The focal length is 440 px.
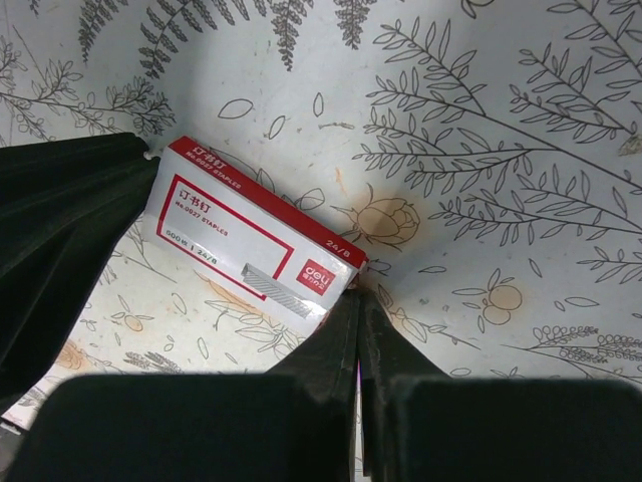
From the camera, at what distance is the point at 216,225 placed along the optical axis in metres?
0.141

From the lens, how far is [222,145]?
0.138 metres

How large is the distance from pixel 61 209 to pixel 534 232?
12.4 centimetres

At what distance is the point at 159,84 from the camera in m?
0.135

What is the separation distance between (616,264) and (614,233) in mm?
10

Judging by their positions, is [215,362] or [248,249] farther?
[215,362]

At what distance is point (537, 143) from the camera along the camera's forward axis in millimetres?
105

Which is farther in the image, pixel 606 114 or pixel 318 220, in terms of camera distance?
pixel 318 220

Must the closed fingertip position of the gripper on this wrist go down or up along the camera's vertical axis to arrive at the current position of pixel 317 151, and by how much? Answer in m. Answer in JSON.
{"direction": "up", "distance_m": 0.046}

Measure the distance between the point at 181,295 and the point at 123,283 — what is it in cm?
2.8

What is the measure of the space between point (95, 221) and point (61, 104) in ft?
0.170

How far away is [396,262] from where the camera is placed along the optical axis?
138mm

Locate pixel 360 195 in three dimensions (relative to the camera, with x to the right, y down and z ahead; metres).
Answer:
(0.012, -0.014, 0.130)

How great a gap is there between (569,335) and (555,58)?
84mm

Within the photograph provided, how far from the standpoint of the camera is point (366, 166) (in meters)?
0.125

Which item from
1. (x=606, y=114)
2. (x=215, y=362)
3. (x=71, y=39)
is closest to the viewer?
(x=606, y=114)

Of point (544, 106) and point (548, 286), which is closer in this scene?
point (544, 106)

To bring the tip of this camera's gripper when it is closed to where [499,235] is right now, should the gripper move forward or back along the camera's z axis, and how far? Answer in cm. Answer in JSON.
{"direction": "back", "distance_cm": 2.7}

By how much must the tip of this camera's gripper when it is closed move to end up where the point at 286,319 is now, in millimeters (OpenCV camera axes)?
(-25, 7, 1)

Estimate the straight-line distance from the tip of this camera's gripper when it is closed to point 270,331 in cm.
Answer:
4.6

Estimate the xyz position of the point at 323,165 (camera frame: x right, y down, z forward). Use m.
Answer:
(0.001, -0.022, 0.129)

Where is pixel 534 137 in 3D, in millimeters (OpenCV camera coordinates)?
(54, -26, 105)

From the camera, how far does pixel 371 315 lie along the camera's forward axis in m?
0.113

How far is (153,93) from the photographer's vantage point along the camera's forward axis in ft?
0.450

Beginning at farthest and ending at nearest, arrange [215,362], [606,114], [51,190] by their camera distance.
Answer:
[215,362], [51,190], [606,114]

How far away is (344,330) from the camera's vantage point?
0.334ft

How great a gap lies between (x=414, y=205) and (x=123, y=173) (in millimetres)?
85
